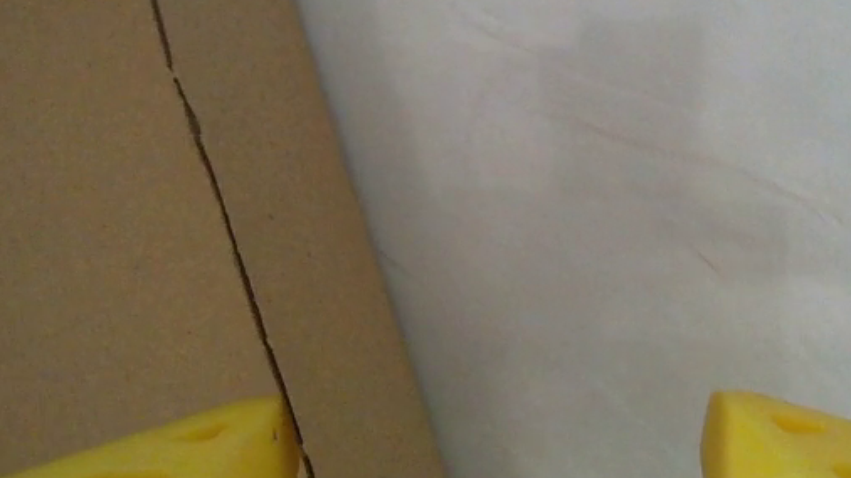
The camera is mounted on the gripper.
[request] Operator question: how far should I jog the arm left/right and up/down to center on the cardboard at pixel column 108, row 194?
[reply] Left by 79 mm; up by 10 mm.
[request] would 20 mm of forward travel leave the gripper short of the cardboard at pixel column 108, row 194
(Y/N)
[reply] Y.
